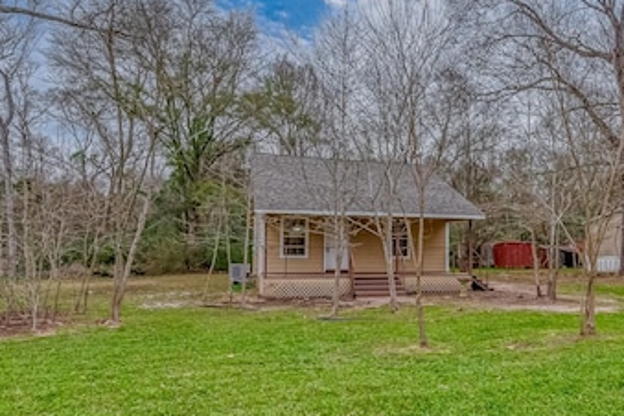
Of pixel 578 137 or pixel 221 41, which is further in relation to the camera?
pixel 221 41

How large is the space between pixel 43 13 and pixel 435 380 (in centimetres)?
1202

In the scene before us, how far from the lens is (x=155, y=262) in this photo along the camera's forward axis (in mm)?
23702

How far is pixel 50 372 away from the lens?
20.3ft

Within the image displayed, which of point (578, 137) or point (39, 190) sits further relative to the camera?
point (39, 190)

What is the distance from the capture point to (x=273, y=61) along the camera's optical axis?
947 inches

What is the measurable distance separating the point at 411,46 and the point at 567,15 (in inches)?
486

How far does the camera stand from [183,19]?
11810 millimetres

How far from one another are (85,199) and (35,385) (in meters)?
7.34

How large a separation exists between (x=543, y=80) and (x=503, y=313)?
5457mm

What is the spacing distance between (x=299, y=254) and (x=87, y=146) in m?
6.25

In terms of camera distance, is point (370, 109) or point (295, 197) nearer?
point (370, 109)

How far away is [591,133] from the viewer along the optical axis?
32.5 ft

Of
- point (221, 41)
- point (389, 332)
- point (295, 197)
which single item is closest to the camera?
point (389, 332)

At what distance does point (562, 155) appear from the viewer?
1174 cm

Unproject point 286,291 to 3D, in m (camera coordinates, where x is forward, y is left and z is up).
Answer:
(14.59, 0.66, -2.25)

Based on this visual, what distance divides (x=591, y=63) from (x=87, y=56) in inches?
574

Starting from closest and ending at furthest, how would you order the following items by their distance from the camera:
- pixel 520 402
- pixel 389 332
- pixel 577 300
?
pixel 520 402
pixel 389 332
pixel 577 300

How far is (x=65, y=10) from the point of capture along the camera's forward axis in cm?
1127

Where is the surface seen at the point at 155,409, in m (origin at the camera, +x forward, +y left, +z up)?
(4.81, 1.35, -1.76)

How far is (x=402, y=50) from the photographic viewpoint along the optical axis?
8.09 meters

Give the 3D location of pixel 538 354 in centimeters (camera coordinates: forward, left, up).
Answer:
(659, -284, -183)

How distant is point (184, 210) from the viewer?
2394 cm
